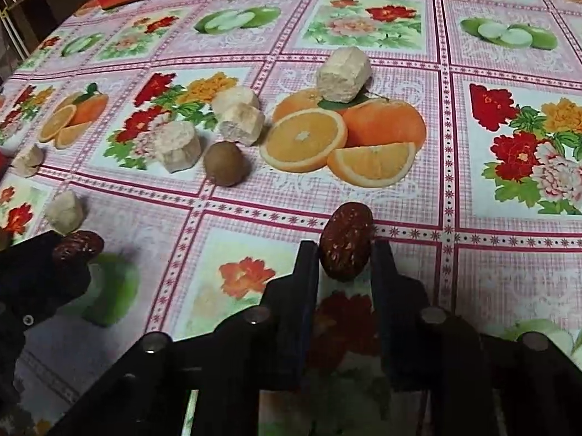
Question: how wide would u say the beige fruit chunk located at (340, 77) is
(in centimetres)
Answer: 2.5

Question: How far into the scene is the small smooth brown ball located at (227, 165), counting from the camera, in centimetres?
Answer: 15.4

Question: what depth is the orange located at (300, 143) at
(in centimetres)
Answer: 18.0

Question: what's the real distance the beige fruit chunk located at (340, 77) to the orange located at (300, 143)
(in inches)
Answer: 1.6

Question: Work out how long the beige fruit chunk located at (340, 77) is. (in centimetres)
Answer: 3.5

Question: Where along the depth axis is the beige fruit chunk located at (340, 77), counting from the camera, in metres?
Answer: 0.181

